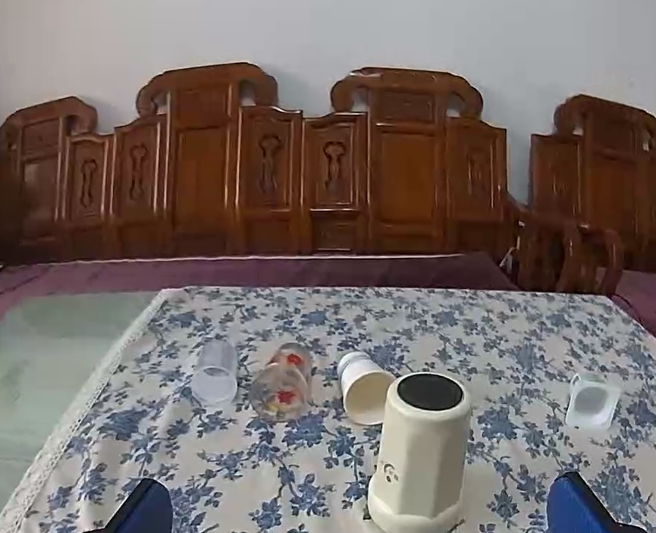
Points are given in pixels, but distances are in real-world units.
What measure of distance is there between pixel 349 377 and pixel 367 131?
1202 mm

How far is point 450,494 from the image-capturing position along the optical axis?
35.4 cm

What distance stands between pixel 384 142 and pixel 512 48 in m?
0.621

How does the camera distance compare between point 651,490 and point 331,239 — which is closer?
point 651,490

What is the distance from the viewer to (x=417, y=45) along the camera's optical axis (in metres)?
1.532

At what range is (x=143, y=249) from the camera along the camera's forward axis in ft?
5.302

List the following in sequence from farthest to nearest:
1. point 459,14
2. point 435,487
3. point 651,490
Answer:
point 459,14
point 651,490
point 435,487

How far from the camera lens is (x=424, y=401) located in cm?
34.7

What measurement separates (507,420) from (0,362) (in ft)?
2.722

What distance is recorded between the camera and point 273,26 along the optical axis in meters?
1.535

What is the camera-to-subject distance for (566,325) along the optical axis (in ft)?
2.621

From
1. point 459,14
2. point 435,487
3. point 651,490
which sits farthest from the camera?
point 459,14

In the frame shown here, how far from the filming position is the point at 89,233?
162.0 centimetres

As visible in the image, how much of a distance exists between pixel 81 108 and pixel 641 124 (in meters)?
2.171

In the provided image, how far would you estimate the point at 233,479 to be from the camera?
43.9 centimetres

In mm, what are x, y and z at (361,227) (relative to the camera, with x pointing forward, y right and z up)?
(1583, 112, 132)

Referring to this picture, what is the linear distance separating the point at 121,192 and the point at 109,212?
0.087 m

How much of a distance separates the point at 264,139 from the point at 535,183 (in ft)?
3.202

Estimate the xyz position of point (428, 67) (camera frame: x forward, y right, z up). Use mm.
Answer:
(1550, 345, 732)

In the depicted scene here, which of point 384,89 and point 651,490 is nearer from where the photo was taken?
point 651,490

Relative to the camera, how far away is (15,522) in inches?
13.69

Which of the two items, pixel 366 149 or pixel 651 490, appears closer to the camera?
pixel 651 490

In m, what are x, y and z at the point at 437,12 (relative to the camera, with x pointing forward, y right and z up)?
(1.495, 0.371, 0.947)
